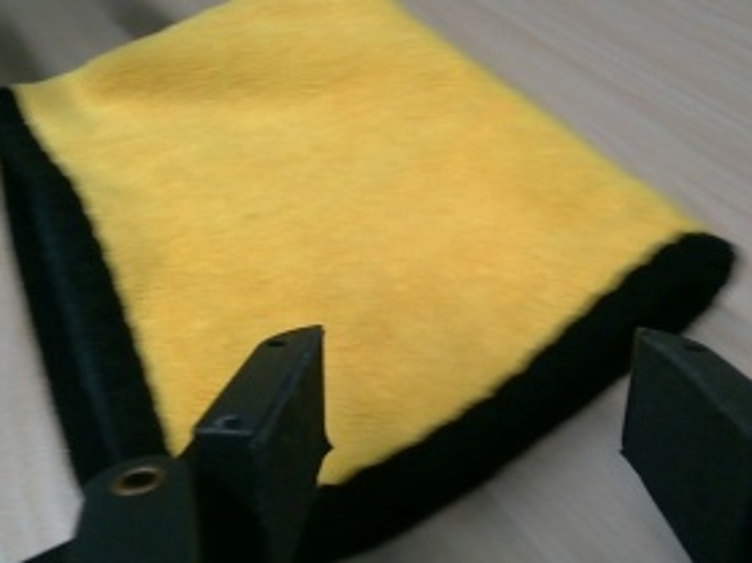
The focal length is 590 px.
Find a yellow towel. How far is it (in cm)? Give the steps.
Position in the image: (282, 171)
Edges: (49, 366), (604, 160)
Size in the image = sqrt((604 - 49)**2 + (366 - 160)**2) = 592 px
Real size ~ 17.5 cm
Distance from the camera = focal length * real size / size in the image = 590 * 17.5 / 592 = 17.4 cm
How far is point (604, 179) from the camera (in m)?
0.187
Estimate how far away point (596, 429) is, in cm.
14.3
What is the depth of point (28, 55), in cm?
25.1
